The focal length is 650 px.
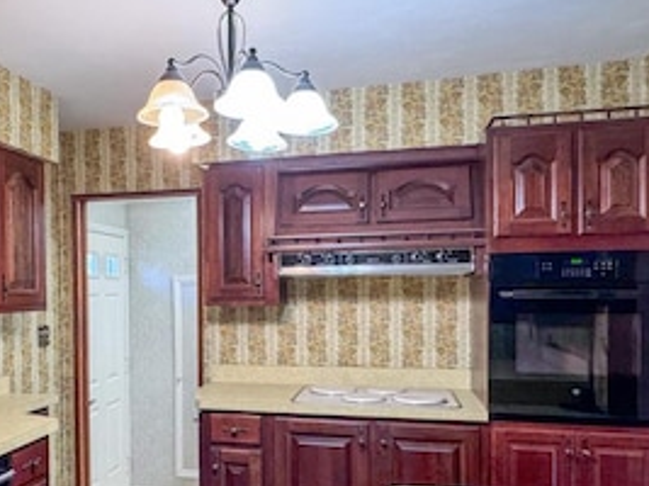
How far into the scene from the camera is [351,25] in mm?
2752

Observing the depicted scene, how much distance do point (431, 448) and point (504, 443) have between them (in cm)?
31

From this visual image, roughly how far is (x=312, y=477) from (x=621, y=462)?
4.31ft

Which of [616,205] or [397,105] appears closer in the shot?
[616,205]

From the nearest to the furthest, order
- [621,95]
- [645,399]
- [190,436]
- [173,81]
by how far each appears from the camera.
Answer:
[173,81], [645,399], [621,95], [190,436]

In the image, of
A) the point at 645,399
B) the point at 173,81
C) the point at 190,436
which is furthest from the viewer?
the point at 190,436

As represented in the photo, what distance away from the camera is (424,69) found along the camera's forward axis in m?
3.40

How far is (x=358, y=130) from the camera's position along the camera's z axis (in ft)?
11.9

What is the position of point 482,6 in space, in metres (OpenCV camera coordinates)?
(0.56, -0.88, 2.68)

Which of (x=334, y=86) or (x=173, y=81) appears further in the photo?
(x=334, y=86)

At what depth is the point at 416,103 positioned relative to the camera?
11.8 feet

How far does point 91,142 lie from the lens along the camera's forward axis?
155 inches

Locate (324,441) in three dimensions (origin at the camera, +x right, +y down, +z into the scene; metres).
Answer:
(-0.02, 0.95, 3.05)

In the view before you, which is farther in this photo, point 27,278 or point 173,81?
point 27,278

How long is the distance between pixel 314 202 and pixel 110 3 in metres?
1.49

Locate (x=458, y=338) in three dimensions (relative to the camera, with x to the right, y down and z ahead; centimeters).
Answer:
(67, 53, 358)

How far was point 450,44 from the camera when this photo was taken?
308cm

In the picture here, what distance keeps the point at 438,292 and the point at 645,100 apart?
1.30 m

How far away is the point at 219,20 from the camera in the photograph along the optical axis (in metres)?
2.55

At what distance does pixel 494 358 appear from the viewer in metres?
3.03

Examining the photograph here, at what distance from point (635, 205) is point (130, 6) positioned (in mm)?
2226

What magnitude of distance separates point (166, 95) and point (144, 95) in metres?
1.78

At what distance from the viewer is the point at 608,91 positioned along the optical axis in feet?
11.5
